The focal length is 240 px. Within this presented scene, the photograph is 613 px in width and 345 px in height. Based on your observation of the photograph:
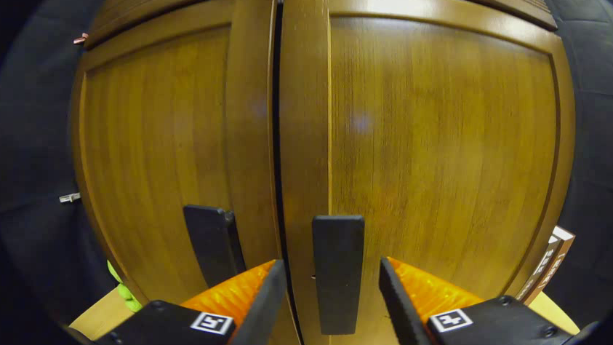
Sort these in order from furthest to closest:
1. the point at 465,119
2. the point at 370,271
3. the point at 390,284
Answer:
1. the point at 370,271
2. the point at 465,119
3. the point at 390,284

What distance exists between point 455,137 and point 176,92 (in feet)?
0.698

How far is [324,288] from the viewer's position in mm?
155

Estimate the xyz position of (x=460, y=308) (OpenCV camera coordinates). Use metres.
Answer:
(0.063, 0.068, 0.067)

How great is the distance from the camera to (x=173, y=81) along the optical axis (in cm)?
14.8

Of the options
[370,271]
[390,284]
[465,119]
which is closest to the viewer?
[390,284]

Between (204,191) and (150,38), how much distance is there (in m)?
0.162

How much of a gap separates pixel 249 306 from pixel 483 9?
28.1 cm

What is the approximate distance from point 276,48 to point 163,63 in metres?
0.097

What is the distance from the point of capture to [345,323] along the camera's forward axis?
0.168 metres

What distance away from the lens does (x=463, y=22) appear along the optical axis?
0.365 ft

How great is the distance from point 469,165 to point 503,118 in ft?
0.178

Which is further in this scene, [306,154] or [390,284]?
[306,154]

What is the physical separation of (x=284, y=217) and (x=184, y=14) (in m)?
0.207

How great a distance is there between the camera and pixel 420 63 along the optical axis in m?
0.129

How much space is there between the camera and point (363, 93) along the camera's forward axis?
0.141 m

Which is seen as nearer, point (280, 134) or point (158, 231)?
point (280, 134)

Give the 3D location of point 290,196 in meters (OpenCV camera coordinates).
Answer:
(-0.012, 0.019, 0.165)

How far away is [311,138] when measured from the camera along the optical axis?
0.497 ft

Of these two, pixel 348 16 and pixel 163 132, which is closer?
pixel 348 16

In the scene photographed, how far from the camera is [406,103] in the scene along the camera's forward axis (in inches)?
5.47

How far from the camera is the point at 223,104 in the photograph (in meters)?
0.149

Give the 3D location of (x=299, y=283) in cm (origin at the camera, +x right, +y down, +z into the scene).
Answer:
(-0.9, 11.5, 19.2)
